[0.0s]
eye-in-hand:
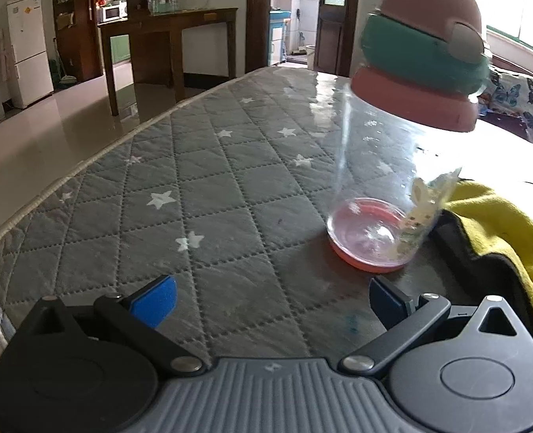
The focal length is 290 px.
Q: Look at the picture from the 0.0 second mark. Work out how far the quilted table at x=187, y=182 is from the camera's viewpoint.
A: It's about 11.4 inches away.
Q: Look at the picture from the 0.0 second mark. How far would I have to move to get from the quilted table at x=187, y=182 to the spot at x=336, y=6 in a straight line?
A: Around 109.4 inches.
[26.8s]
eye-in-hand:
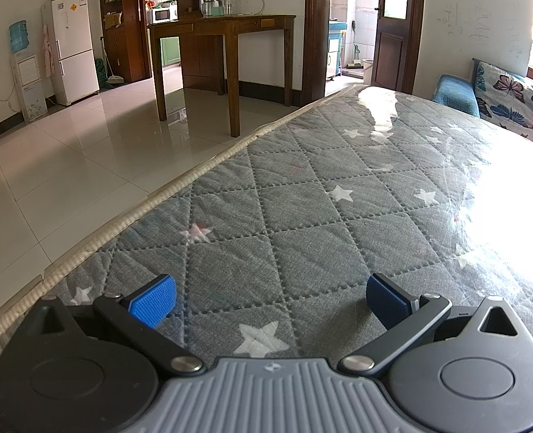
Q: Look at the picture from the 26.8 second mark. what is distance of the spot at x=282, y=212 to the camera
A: About 8.8 inches.
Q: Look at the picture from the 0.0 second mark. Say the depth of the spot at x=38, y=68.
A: 101.9 inches.
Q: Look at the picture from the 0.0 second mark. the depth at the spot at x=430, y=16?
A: 3.7 inches or so.
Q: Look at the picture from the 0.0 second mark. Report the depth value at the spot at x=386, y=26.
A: It's about 4.4 inches away.
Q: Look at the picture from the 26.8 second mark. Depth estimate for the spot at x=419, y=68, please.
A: 68.2 inches or so.
